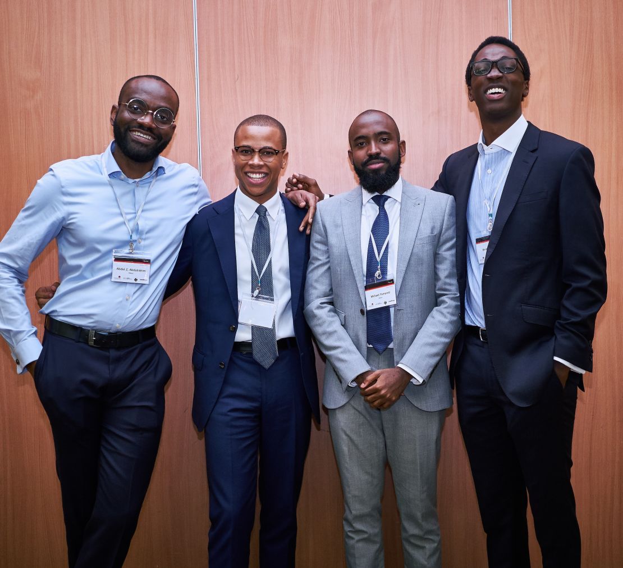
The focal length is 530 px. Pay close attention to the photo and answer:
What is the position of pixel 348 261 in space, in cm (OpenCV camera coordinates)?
(15, -9, 217)

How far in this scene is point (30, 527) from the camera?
297 centimetres

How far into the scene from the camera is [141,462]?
84.0 inches

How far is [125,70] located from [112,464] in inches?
81.5

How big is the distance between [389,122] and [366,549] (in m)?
1.78

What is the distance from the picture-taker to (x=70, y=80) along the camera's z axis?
115 inches

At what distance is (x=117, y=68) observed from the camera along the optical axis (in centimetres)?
291

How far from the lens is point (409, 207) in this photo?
220cm

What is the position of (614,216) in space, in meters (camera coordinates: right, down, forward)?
(1.64, -0.36, 2.86)

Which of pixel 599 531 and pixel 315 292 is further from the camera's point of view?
pixel 599 531

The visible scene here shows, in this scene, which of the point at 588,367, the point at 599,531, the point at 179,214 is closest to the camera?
the point at 588,367

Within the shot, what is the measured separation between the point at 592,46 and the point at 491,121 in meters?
1.21

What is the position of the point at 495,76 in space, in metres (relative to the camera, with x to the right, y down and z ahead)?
(0.73, -0.82, 2.10)

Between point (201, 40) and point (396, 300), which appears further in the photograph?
point (201, 40)

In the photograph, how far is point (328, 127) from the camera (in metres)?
2.94

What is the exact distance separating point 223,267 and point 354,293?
0.55 m

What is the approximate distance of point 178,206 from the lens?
2.32 m

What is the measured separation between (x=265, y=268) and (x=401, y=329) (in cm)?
61

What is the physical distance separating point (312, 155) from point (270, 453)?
162 cm

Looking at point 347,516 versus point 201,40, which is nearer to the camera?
point 347,516

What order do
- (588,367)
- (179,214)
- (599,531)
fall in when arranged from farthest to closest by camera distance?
(599,531) > (179,214) > (588,367)

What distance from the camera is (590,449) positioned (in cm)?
287

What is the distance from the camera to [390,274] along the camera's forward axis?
2154mm
